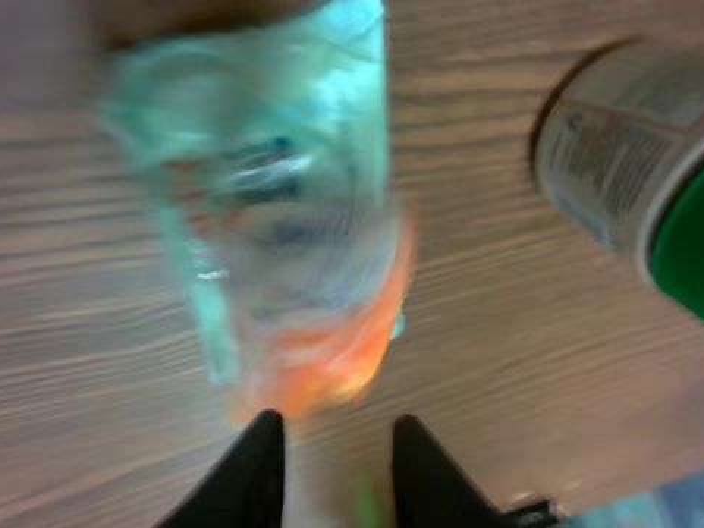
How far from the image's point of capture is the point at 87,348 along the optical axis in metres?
0.176

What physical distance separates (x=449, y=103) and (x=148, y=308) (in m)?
0.129

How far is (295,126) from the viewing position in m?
0.127

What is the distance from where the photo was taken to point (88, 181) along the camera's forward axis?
0.140 m

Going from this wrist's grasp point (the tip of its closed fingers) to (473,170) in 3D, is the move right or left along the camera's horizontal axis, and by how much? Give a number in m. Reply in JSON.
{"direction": "right", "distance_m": 0.047}

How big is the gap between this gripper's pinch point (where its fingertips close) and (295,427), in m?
0.157

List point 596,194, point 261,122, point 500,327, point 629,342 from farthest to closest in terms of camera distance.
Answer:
point 629,342
point 500,327
point 596,194
point 261,122

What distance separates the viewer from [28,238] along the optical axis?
14.5 cm

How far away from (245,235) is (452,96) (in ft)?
0.269

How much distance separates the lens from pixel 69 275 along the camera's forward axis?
0.512ft

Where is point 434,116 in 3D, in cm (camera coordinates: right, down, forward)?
(2.8, -5.0, 16.1)

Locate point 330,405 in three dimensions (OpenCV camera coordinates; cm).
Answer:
(-1.1, 7.1, 23.9)

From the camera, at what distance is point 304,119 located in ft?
0.416

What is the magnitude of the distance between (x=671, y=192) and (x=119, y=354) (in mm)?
190

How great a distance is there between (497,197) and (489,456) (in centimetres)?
20.8

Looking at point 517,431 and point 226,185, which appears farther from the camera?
point 517,431

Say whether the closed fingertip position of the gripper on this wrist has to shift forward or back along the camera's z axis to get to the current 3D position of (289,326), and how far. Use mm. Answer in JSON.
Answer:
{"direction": "forward", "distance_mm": 59}

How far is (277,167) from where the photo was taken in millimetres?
129

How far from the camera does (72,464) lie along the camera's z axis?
21.1 centimetres

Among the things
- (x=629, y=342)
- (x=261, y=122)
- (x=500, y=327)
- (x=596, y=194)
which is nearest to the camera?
(x=261, y=122)

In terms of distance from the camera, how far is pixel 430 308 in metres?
0.217

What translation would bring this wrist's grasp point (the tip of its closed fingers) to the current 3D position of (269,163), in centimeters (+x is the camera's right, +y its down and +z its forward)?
(-2.0, -6.2, 3.3)

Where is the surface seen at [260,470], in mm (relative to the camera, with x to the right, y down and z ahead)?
(-13, 30, 69)

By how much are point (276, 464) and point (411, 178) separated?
11.7 cm

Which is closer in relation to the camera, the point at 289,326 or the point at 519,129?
the point at 289,326

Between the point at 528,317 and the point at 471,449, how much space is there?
11.4 cm

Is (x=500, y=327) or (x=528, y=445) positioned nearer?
(x=500, y=327)
